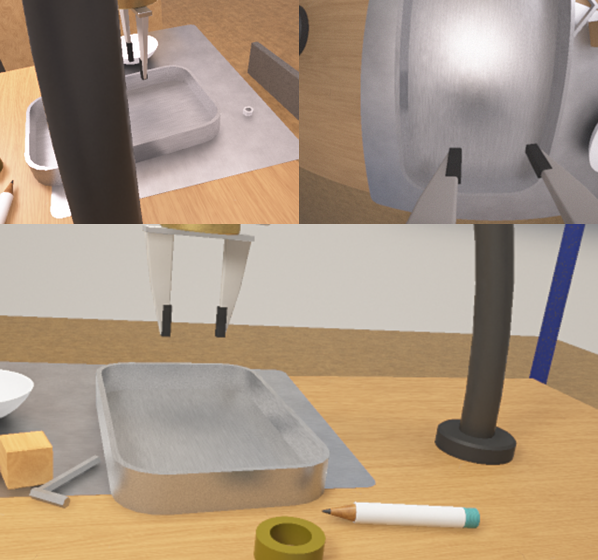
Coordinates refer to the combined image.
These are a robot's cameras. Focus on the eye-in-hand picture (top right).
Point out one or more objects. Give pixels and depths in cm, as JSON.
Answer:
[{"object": "hex key", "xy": [588, 13], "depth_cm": 17.4}, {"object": "tray", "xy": [481, 62], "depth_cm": 21.4}]

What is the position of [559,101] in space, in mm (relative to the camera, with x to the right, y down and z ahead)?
(129, -9, 195)

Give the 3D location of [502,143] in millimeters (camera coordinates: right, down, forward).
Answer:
(73, 44, 250)

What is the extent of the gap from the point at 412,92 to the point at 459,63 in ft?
0.224

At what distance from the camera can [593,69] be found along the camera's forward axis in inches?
8.11

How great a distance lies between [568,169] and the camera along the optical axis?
10.46 inches

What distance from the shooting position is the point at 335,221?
1.863m

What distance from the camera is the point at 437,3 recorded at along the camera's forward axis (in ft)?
0.638

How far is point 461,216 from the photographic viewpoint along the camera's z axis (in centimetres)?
31.3

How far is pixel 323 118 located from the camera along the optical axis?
0.267 m

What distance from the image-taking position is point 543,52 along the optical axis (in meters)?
0.203

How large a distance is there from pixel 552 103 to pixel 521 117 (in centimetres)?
4.5

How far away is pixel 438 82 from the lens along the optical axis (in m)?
0.227
